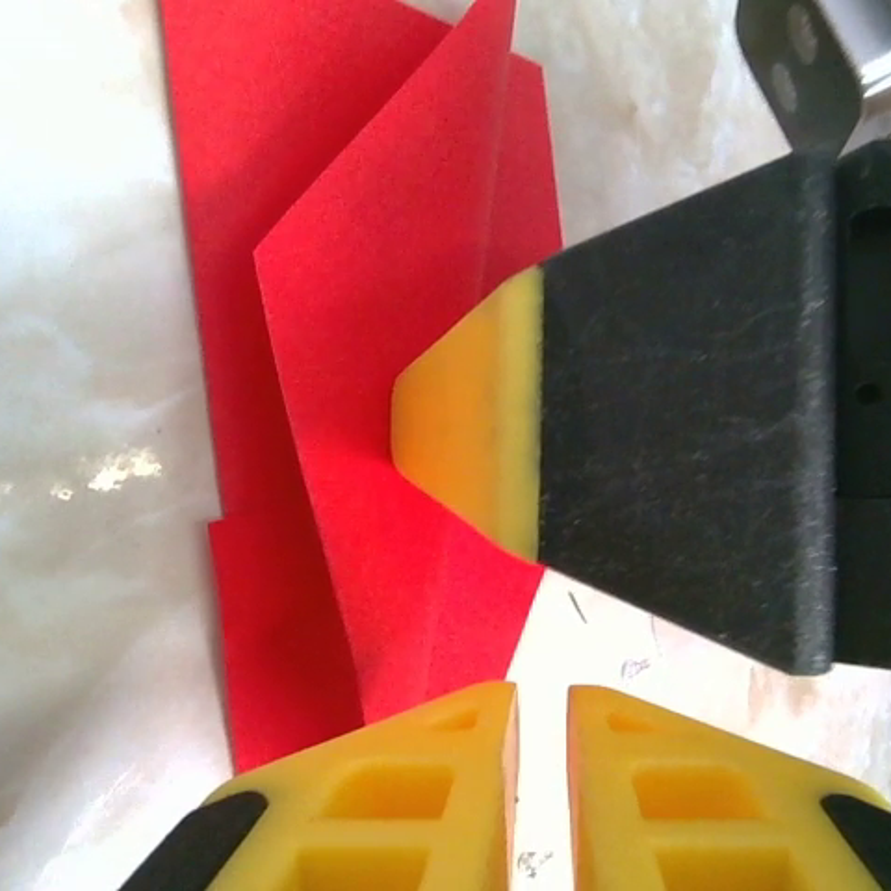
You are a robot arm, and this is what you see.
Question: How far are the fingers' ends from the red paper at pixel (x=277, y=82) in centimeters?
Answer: Close to 11.0 cm.

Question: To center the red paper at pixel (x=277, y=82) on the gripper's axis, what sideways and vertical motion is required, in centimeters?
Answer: Move 4.5 cm to the left and 7.4 cm up.

